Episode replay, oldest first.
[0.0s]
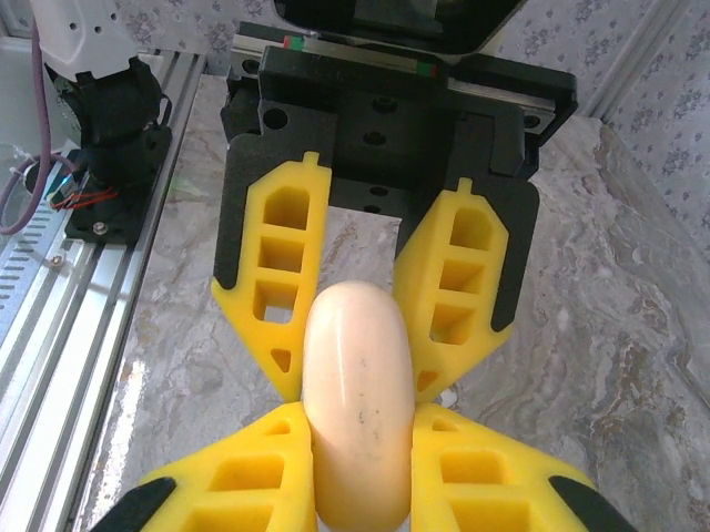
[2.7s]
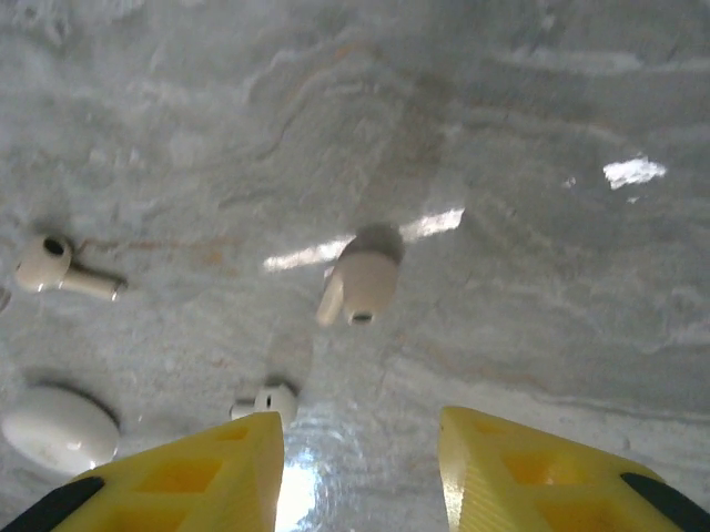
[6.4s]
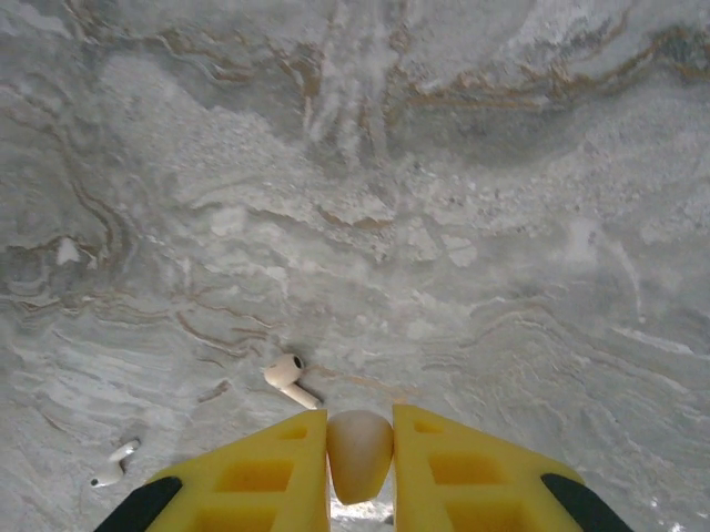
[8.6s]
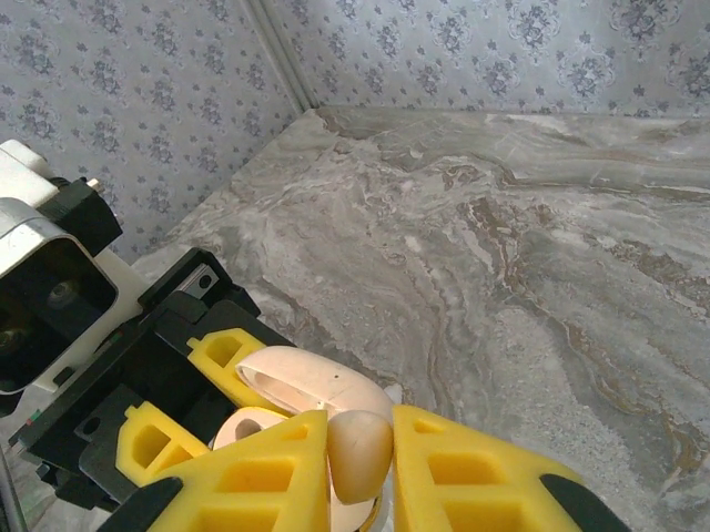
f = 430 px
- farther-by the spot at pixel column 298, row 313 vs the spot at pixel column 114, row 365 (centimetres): 32
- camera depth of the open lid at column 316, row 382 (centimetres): 11
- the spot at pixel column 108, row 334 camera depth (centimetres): 17
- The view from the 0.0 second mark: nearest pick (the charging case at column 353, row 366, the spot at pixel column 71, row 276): charging case at column 353, row 366
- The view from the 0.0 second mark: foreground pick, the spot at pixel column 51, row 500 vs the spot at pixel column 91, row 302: spot at pixel column 51, row 500
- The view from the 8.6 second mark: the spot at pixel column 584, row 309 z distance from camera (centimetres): 35
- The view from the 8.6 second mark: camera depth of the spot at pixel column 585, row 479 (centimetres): 27
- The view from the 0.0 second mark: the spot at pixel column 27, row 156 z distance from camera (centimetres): 50
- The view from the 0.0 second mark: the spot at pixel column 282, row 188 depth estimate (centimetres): 11
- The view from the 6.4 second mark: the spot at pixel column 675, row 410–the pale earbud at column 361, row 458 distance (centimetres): 13
